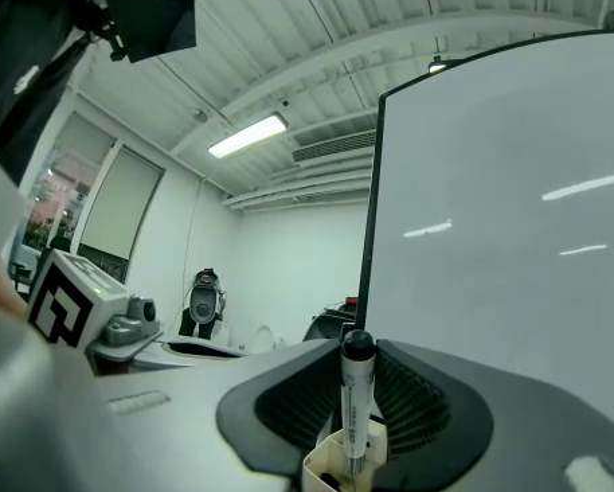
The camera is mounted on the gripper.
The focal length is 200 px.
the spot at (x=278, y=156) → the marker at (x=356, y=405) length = 2.88 m.
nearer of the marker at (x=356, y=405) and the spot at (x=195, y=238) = The marker at (x=356, y=405).
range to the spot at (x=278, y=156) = 2.65 m.
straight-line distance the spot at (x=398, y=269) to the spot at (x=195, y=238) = 3.94 m.
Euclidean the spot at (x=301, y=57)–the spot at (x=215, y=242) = 3.31 m.
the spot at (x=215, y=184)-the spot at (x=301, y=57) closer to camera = The spot at (x=301, y=57).
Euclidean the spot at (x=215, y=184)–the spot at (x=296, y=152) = 2.03 m.
